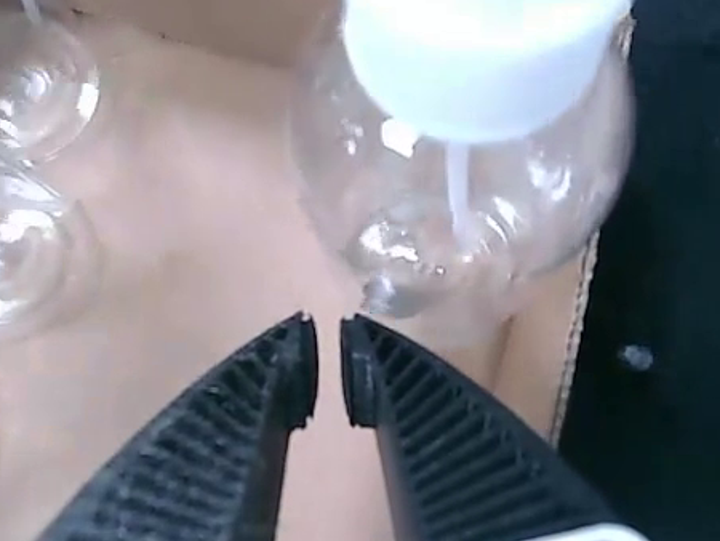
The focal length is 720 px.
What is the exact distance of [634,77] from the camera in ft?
0.554

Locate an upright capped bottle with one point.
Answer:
(524, 184)

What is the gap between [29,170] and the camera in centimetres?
17.2

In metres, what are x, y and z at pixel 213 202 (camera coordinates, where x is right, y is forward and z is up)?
(-0.034, 0.169, 0.016)

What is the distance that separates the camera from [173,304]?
0.542 feet

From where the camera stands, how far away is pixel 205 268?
166 mm

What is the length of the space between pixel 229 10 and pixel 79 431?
0.097 meters

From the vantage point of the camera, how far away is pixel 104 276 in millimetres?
167

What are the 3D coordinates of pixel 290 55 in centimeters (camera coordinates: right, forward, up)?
(-1.6, 17.1, 5.1)

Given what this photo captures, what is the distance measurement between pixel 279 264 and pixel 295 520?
5.5 centimetres

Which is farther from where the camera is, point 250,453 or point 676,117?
point 676,117

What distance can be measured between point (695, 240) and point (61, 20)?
160mm

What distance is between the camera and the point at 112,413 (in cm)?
16.1

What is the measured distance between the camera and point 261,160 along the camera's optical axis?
0.560ft

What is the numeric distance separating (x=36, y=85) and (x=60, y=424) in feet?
0.263

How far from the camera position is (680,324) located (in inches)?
6.22

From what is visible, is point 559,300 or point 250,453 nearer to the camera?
point 250,453
